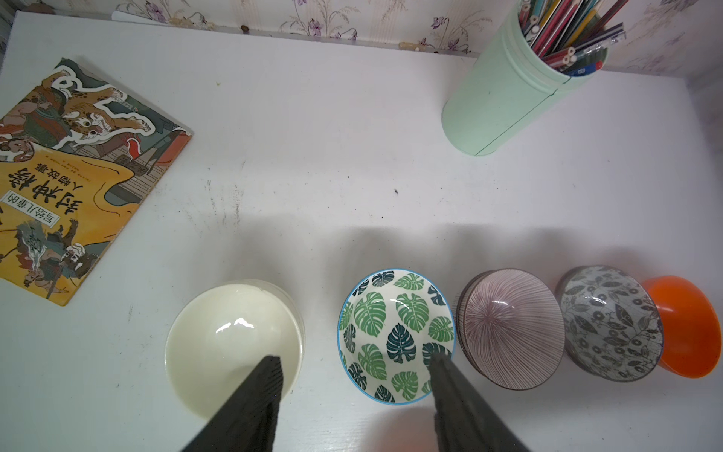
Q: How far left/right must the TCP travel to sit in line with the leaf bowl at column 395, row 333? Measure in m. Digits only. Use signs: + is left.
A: -0.045
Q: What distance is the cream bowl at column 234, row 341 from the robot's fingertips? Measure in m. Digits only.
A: 0.215
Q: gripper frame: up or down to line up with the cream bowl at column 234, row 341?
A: down
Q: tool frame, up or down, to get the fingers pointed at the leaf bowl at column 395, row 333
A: down
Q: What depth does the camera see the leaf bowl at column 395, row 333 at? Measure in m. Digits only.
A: 0.298
